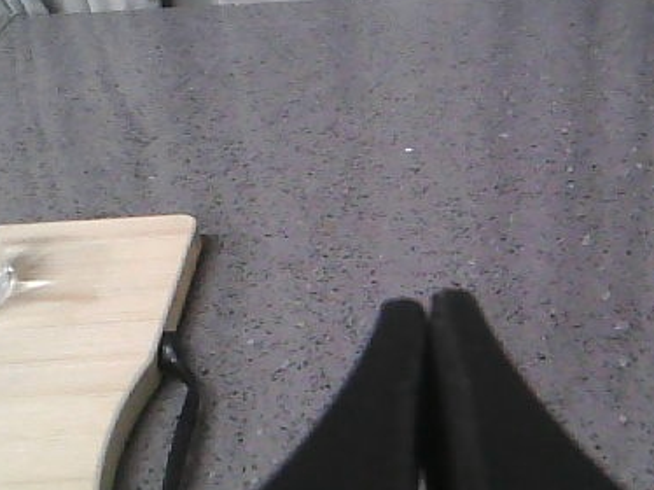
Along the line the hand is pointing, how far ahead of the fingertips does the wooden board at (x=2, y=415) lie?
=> 18.4 cm
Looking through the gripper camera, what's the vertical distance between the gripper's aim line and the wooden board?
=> down: 15.7 cm
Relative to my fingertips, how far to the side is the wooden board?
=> left: 16.9 cm
